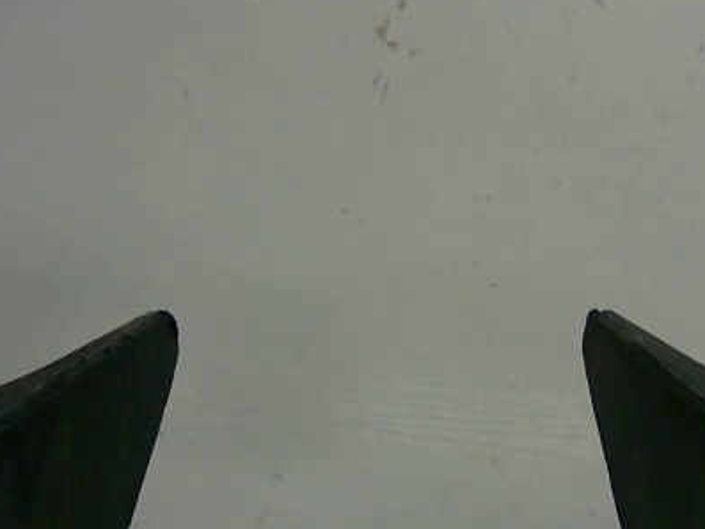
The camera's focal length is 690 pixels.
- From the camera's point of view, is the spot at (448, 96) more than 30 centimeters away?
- Yes.
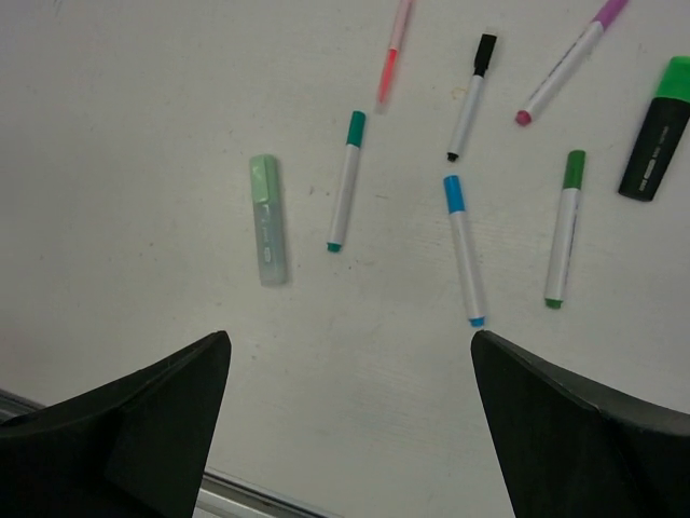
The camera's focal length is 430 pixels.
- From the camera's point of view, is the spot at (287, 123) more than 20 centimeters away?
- Yes.
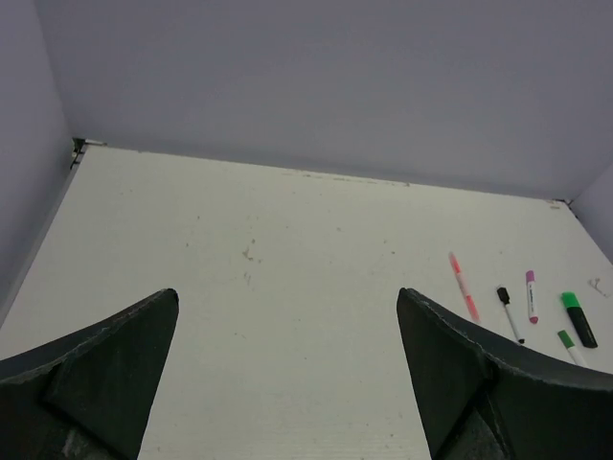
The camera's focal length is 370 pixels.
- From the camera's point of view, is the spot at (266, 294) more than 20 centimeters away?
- Yes.
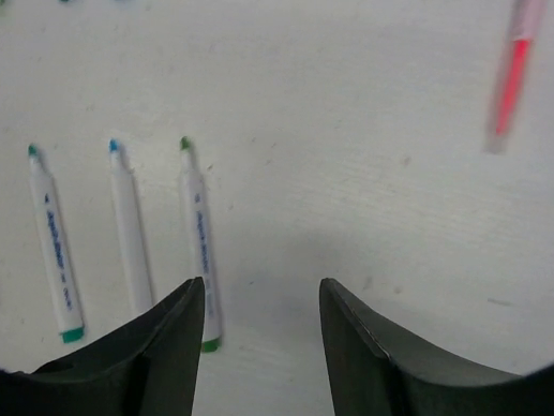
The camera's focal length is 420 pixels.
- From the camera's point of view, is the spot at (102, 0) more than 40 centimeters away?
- No.
